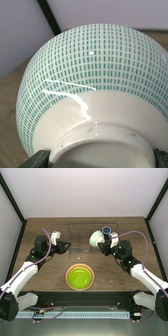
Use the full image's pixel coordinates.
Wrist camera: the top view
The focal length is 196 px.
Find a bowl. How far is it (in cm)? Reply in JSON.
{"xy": [100, 92], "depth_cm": 8.3}
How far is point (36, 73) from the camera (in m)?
0.10
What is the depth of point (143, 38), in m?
0.10
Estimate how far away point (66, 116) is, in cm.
8.5
